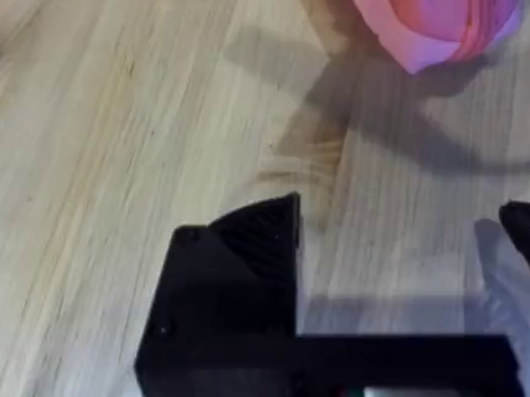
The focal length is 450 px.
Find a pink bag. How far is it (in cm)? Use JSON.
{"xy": [438, 14], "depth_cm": 20.9}
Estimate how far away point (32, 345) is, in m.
0.246
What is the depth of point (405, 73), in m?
0.277
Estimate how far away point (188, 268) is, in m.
0.149
